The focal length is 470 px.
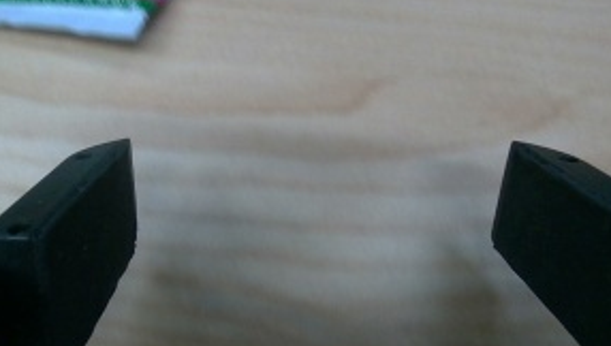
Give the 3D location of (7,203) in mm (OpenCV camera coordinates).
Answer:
(-76, 8, 113)

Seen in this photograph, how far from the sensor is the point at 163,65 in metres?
0.14

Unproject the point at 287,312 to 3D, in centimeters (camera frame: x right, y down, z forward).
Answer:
(-0.4, 3.1, 10.6)

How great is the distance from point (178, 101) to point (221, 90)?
1.3cm

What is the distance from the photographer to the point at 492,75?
0.457ft

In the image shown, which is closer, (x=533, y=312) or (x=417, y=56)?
(x=533, y=312)

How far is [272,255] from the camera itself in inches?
4.40

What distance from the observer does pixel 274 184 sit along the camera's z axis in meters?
0.12

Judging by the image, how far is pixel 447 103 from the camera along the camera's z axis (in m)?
0.13

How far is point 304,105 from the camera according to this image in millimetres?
132

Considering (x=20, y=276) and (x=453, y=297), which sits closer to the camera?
(x=20, y=276)

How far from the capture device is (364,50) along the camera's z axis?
0.14 m

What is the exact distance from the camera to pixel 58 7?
0.449 feet

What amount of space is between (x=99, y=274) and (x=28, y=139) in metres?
0.07

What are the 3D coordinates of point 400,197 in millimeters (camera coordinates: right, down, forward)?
(24, 6, 120)

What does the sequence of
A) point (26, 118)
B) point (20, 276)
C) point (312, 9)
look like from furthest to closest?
point (312, 9) > point (26, 118) > point (20, 276)

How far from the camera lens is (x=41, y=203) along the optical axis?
65mm

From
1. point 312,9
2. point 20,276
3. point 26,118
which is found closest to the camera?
point 20,276

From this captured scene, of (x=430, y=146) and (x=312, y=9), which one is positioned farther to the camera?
(x=312, y=9)

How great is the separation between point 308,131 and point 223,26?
0.05 meters

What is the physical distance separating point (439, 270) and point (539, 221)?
0.107 ft

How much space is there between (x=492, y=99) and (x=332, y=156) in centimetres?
5.0

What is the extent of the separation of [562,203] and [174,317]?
0.08 m
